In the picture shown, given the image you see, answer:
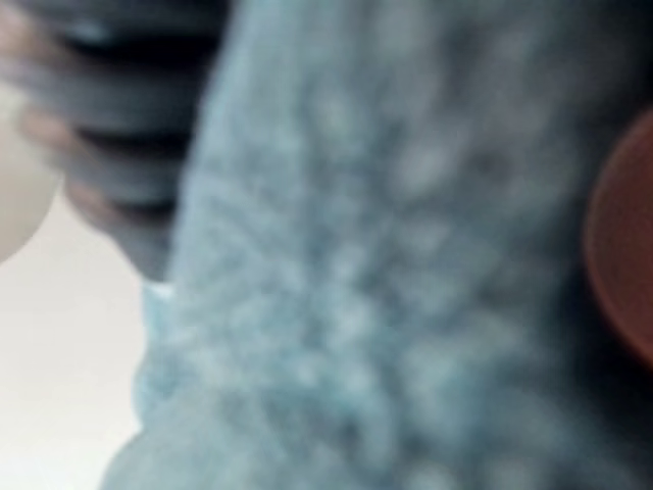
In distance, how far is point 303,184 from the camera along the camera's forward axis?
0.044m

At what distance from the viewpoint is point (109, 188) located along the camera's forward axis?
0.051m

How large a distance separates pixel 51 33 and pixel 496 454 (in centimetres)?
9.3

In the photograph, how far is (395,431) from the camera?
0.038 m

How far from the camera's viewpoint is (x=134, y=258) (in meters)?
0.062

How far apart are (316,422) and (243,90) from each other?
63mm

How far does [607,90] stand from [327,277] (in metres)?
0.051

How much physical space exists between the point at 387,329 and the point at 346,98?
0.099 feet

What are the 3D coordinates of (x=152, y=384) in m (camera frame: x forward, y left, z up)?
(0.065, 0.035, -0.027)

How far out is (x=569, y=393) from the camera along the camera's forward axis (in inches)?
1.25

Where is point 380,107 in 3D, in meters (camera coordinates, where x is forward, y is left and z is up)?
(0.039, -0.008, 0.019)

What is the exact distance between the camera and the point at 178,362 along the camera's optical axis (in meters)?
0.056

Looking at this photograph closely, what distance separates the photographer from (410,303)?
3.8 cm

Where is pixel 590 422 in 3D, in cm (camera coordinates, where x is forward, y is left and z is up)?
(5.4, -4.9, -3.0)

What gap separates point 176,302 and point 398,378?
0.040 m

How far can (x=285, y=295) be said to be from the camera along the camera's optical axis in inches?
1.81

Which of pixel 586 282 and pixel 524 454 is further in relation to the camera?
pixel 586 282

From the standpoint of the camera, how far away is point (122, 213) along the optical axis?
0.177 ft
